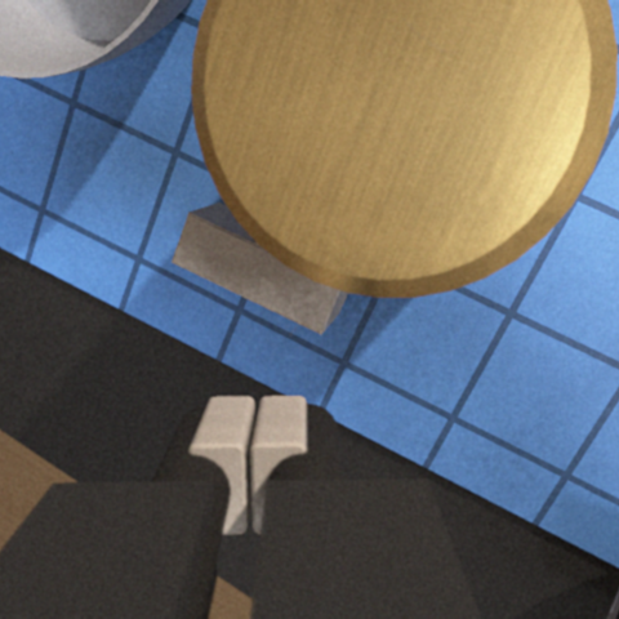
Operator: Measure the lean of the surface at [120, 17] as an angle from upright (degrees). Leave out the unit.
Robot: 90
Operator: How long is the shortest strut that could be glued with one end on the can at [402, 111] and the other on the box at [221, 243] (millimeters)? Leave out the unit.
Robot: 25
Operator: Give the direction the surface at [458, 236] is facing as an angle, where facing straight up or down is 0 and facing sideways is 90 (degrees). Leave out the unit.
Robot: 0
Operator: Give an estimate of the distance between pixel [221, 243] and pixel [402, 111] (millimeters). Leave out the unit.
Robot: 122
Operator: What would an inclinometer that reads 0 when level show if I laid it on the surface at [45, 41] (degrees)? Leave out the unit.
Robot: 71
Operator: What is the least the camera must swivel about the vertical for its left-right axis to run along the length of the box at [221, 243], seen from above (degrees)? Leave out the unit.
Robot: 22
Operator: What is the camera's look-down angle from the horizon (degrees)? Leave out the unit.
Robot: 69
